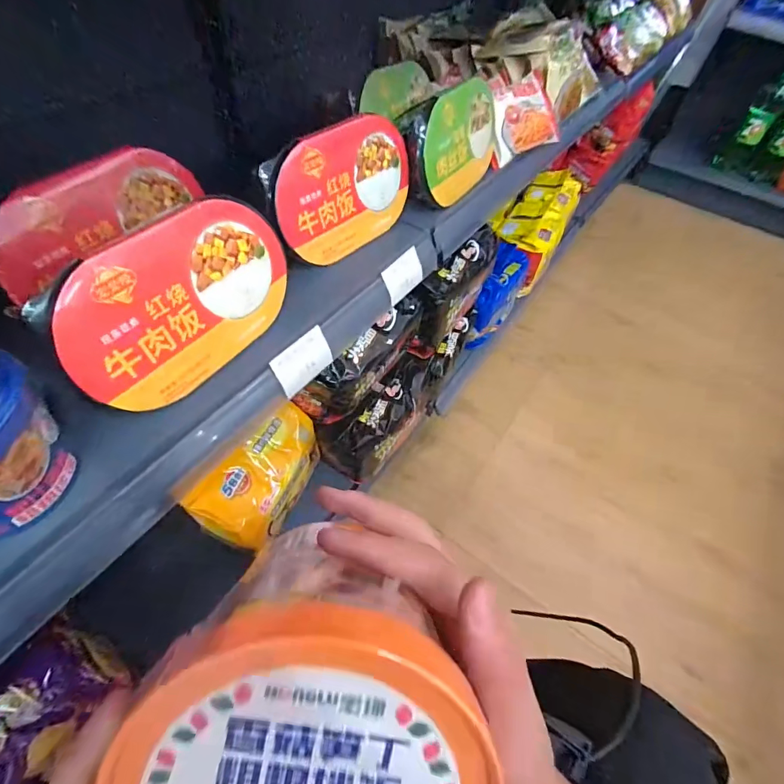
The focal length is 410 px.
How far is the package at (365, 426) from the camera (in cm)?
71.2
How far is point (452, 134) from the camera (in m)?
0.56
